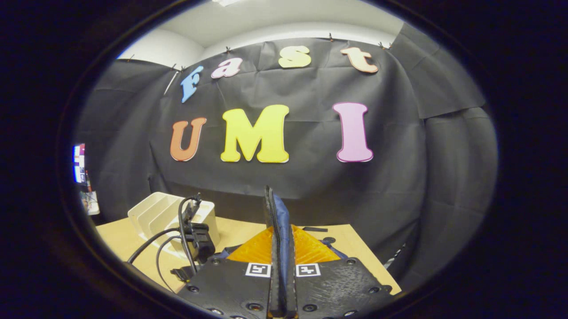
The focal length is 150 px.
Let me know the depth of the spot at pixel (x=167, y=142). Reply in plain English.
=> By my estimate, the spot at pixel (x=167, y=142) is 0.791 metres from the camera.
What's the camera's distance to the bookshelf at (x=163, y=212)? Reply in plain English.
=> In this image, the depth of the bookshelf at (x=163, y=212) is roughly 0.367 metres.
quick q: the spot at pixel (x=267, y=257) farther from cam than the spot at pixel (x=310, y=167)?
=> Nope.
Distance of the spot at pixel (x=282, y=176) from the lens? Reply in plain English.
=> The z-distance from the camera to the spot at pixel (x=282, y=176) is 0.650 metres.
